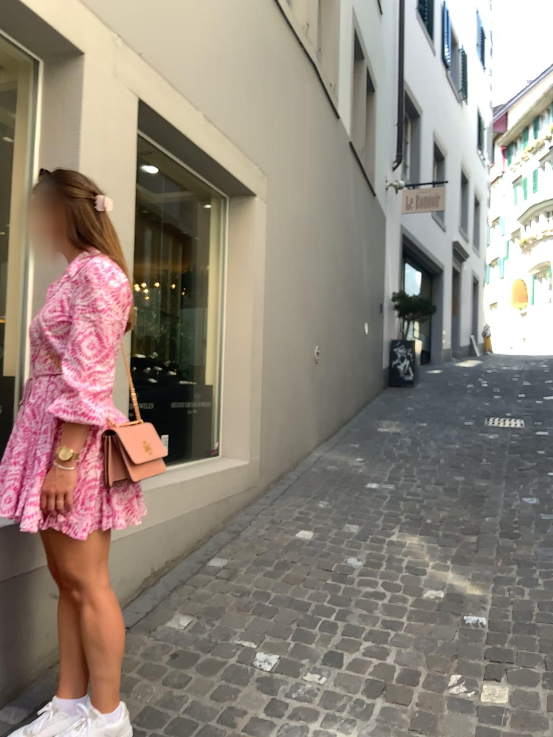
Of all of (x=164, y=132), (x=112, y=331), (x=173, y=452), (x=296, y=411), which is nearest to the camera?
(x=112, y=331)

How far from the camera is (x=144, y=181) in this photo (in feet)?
14.3

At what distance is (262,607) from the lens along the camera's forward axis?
2650mm

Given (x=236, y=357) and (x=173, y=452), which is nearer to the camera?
(x=236, y=357)

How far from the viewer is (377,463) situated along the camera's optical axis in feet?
15.9

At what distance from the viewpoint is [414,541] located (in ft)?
11.1

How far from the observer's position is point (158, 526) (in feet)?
9.55

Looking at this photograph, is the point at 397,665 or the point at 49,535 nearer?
the point at 49,535

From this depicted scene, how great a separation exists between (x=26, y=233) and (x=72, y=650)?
5.22ft

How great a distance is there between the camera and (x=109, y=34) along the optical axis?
2529 mm

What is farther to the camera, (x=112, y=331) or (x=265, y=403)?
(x=265, y=403)

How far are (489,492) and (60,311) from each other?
132 inches

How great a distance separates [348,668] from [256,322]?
233cm

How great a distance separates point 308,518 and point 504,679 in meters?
1.67

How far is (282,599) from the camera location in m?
2.73

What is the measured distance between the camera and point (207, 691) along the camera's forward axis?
2100mm

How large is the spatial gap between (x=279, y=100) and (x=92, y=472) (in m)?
3.51

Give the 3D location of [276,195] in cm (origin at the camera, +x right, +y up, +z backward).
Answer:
(-1, 120, -438)

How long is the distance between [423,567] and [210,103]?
2684 millimetres

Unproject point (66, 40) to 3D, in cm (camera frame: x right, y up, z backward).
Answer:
(-79, 121, -231)

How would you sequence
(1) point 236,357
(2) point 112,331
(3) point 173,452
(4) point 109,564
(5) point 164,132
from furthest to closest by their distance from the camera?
(3) point 173,452 → (1) point 236,357 → (5) point 164,132 → (4) point 109,564 → (2) point 112,331

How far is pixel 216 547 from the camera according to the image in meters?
3.26

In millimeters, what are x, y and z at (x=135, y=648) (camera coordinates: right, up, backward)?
(-535, -1058, -2330)
